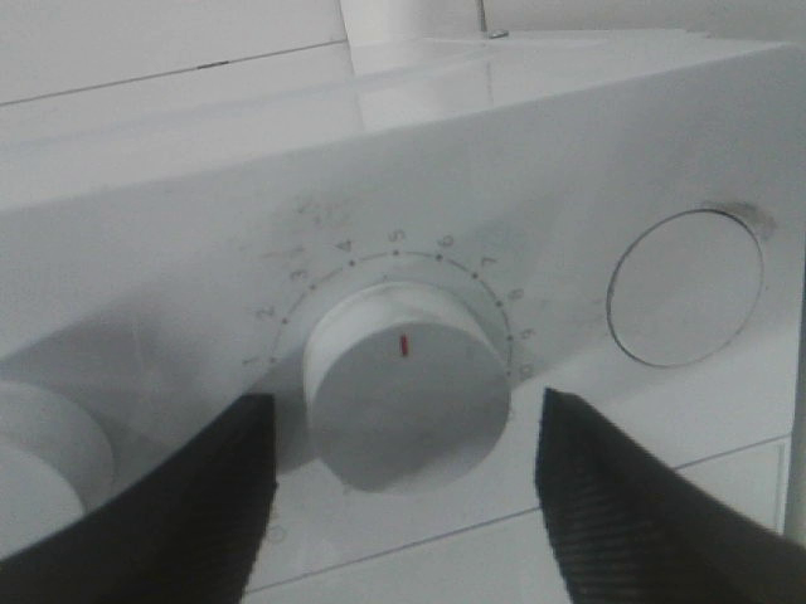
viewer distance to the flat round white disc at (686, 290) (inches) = 5.3
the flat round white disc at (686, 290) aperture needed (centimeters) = 3.6
